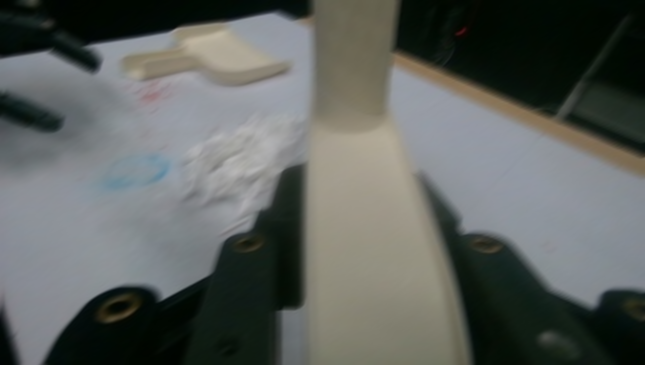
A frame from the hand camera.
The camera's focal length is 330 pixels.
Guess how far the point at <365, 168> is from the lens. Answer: approx. 90 millimeters
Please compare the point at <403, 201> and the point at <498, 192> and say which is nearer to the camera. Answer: the point at <403, 201>
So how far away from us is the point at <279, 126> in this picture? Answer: approx. 346 millimeters
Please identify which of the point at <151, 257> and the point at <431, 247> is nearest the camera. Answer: the point at <431, 247>
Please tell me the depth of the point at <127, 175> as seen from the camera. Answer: approx. 278 millimeters
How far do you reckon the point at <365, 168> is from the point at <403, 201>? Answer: approx. 15 millimeters
